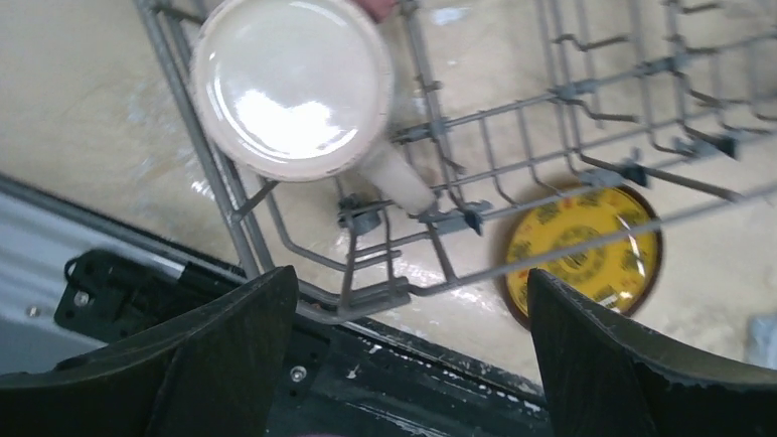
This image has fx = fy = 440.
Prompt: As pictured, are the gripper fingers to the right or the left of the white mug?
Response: Right.

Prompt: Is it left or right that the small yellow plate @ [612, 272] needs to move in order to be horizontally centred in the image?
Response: Left.

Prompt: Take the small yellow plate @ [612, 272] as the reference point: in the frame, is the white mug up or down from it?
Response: Up.

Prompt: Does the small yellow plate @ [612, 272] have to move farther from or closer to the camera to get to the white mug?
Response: Closer.

